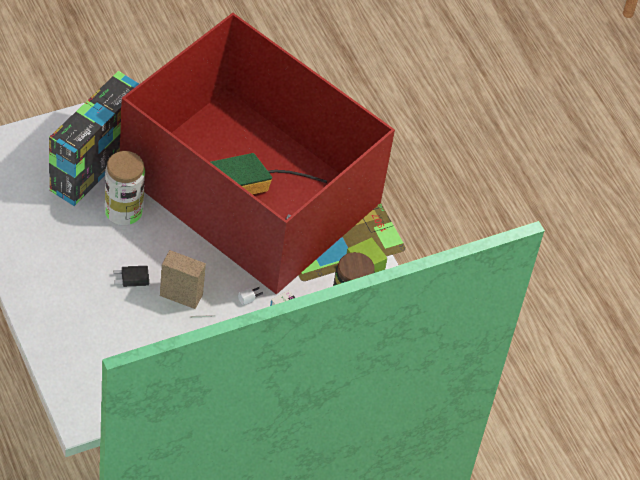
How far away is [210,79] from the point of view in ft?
13.550

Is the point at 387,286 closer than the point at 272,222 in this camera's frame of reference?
Yes

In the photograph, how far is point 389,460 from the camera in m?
3.798

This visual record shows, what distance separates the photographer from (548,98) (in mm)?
5261

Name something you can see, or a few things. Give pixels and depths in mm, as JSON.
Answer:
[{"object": "plug", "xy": [248, 295], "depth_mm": 3904}, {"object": "box", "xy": [182, 279], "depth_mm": 3844}]

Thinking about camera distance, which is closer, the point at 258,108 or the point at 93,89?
the point at 258,108

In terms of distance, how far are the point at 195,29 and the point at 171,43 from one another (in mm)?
76

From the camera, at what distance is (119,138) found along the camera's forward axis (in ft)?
13.213

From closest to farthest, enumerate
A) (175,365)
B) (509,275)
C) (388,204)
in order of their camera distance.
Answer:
1. (175,365)
2. (509,275)
3. (388,204)

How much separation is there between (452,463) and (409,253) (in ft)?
3.569

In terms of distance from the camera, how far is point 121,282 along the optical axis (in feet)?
12.821

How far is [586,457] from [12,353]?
4.159 feet

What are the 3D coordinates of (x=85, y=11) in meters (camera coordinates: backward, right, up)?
(-5.286, -0.577, 0.562)

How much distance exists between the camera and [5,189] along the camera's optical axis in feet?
13.196

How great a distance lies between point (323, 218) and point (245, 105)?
1.327ft

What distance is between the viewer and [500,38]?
536.4 centimetres

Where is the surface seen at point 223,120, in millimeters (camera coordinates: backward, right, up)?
(-4166, -187, 232)

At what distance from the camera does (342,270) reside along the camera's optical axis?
3.801 meters
